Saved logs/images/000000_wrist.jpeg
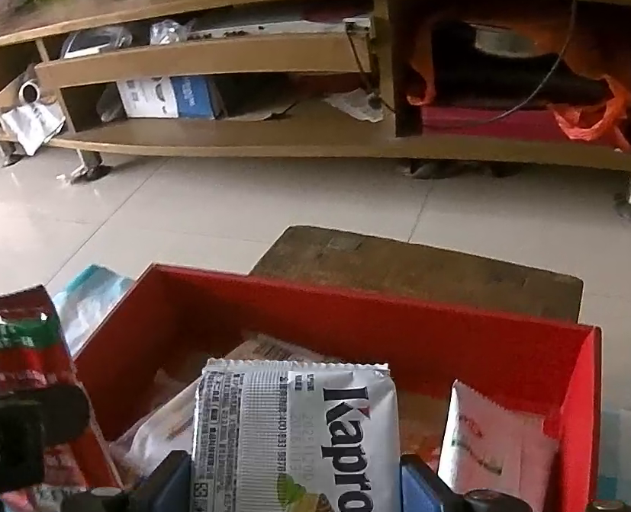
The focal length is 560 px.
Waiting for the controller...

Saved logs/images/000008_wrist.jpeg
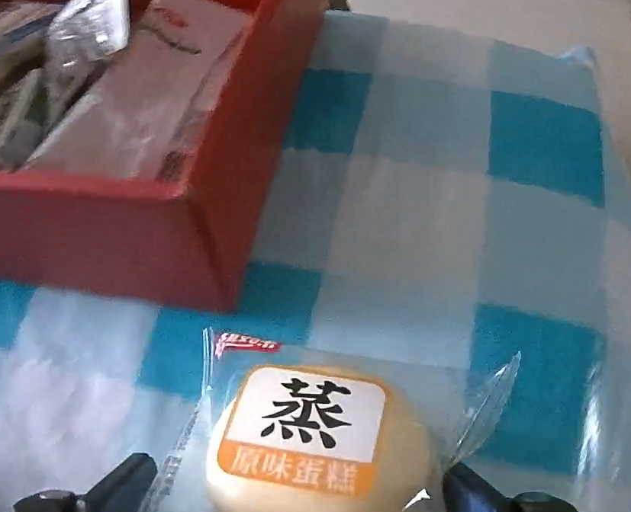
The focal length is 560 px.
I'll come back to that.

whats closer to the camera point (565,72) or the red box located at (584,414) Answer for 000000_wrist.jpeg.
The red box located at (584,414).
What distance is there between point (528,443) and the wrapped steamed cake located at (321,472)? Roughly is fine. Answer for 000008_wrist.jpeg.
Roughly 10cm.
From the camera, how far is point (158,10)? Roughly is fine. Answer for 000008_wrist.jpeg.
Roughly 24cm.
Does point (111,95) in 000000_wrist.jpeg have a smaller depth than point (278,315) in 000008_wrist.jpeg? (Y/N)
N.
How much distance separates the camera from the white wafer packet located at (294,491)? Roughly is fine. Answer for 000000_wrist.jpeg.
Roughly 12cm.
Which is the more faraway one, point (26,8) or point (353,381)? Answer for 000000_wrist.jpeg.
Point (26,8).
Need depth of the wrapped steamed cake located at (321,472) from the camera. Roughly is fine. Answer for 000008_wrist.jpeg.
Roughly 11cm.
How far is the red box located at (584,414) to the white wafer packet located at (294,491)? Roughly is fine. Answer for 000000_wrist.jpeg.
Roughly 19cm.
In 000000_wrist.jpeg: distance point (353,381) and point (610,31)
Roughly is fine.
Roughly 88cm.
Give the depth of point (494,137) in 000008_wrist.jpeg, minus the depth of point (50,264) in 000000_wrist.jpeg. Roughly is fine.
-76cm.
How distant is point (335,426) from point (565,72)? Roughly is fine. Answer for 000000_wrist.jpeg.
Roughly 80cm.
